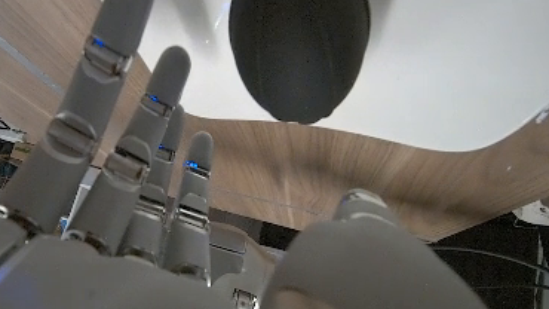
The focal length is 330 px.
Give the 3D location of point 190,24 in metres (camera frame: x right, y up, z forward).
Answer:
(-0.047, 0.066, 0.180)

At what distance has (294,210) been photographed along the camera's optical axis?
59.3 centimetres

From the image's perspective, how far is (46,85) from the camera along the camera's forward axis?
0.33m

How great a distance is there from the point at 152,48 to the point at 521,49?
0.584ft

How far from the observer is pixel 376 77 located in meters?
0.20

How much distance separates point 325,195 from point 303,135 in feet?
0.58

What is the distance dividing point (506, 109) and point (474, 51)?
38 millimetres

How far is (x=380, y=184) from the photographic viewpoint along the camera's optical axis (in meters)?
0.39

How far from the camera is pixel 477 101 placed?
19.1 centimetres

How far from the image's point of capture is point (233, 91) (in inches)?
9.04

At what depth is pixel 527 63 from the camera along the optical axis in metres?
0.17

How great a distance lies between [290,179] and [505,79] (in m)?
0.28

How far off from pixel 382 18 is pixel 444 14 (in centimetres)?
2.2

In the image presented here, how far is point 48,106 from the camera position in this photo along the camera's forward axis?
0.39m

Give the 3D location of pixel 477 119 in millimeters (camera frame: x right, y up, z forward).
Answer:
(99, 15, 200)

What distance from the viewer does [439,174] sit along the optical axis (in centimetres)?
33.0

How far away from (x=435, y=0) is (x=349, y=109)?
3.28 inches

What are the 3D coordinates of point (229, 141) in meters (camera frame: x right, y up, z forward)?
(-0.052, 0.013, 0.363)
